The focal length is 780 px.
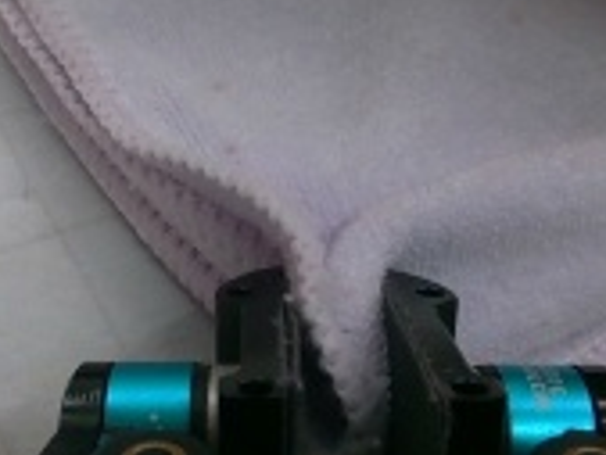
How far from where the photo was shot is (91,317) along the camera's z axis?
0.109 meters

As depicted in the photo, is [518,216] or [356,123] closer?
[518,216]

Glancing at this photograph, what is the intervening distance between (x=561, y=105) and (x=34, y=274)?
0.113 metres

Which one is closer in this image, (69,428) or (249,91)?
(69,428)

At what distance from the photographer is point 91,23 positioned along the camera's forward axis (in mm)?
122

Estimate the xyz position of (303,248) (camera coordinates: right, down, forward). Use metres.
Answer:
(0.000, 0.003, 0.093)

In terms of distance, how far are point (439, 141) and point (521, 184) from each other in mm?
29

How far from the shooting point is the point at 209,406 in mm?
74

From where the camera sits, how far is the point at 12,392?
0.324 feet

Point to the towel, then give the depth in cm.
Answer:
(496, 69), 16.9 cm

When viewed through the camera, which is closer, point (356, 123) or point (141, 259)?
point (141, 259)

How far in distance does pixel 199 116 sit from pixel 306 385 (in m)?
0.051

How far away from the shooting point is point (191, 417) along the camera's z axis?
0.074 m

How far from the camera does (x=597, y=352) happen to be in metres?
0.123

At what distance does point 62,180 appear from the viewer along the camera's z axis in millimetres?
116

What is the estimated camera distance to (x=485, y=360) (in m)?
0.111

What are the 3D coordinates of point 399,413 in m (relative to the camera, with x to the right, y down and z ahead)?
(0.010, 0.020, 0.083)

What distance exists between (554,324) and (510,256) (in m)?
0.013
